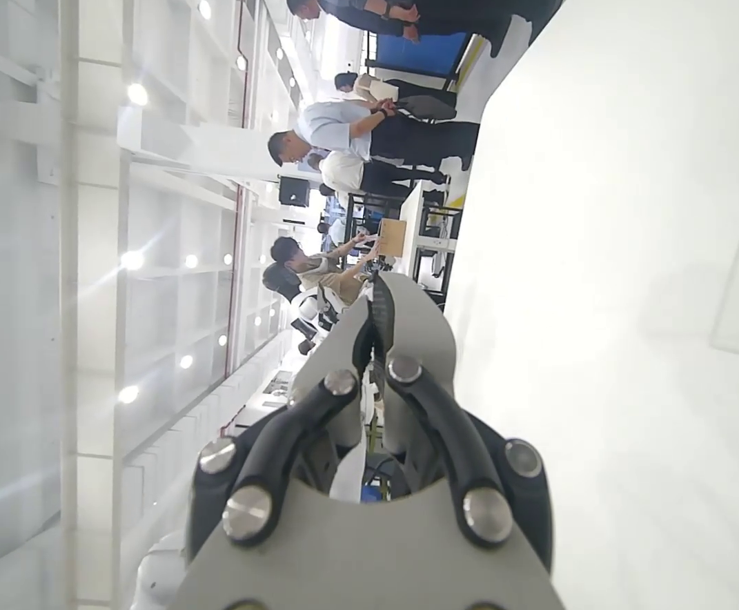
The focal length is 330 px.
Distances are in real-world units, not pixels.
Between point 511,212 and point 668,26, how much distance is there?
22.8 cm

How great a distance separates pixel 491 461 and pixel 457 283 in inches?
23.03

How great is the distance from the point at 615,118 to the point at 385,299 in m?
0.29

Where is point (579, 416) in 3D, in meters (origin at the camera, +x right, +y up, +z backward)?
(0.177, -0.093, -0.254)

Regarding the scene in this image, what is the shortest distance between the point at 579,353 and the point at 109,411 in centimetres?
371.9

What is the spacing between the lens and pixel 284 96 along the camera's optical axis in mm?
4846

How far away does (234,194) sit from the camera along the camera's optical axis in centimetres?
456.9

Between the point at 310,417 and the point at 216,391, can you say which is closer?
the point at 310,417

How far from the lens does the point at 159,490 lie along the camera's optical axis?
3712mm

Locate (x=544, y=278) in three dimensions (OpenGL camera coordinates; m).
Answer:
(0.190, 0.029, -0.327)

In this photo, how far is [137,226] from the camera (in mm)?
3132

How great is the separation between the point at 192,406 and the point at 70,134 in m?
3.31

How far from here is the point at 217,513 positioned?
0.06 meters

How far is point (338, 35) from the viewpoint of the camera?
400.9cm

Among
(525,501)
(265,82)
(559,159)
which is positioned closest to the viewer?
(525,501)

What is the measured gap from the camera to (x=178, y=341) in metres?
3.87

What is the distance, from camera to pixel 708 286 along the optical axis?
0.552ft

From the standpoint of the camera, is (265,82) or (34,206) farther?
(265,82)

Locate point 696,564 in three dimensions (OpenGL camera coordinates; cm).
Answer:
(17.4, -13.7, -15.7)

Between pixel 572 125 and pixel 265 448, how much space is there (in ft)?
1.30

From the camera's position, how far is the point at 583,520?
0.771ft

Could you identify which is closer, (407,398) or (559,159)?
(407,398)

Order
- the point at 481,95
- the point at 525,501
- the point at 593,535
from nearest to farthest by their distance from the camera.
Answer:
the point at 525,501, the point at 593,535, the point at 481,95
